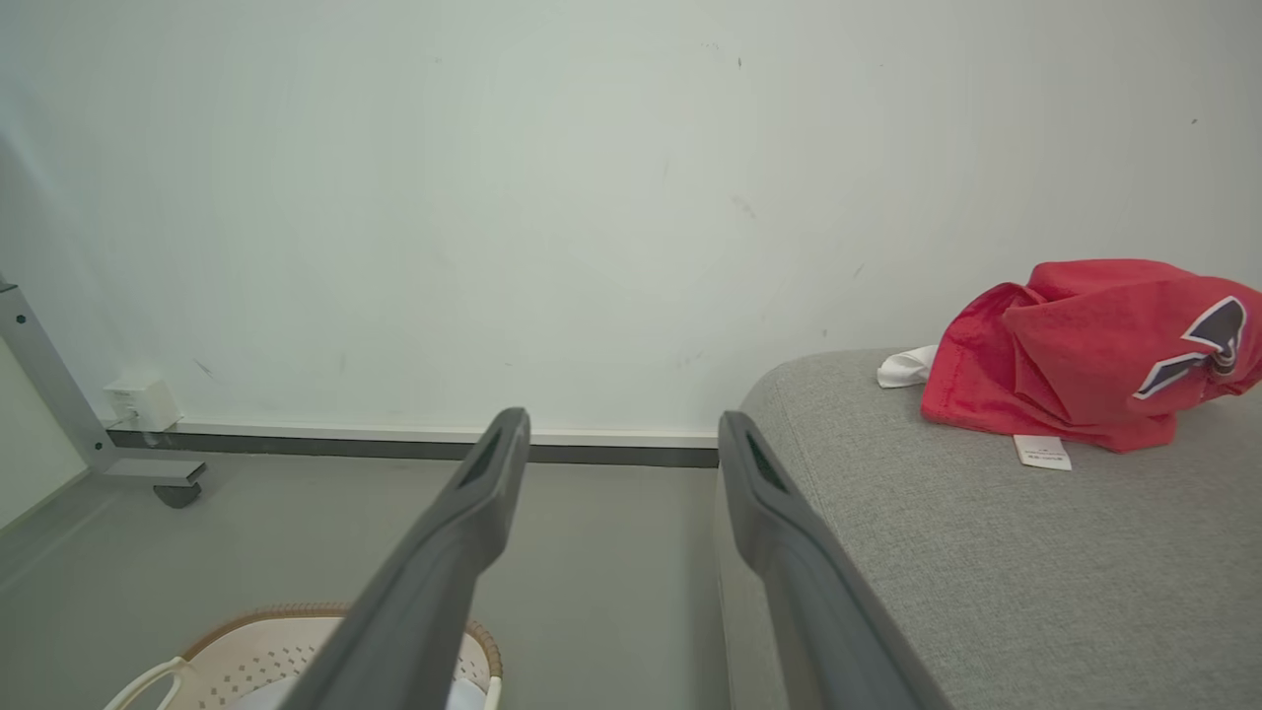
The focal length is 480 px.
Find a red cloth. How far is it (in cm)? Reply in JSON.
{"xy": [1088, 351], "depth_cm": 25.9}
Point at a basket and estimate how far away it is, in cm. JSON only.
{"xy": [256, 652], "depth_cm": 45.5}
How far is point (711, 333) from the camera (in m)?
0.719
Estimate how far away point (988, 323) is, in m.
0.334
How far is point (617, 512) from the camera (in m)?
0.766
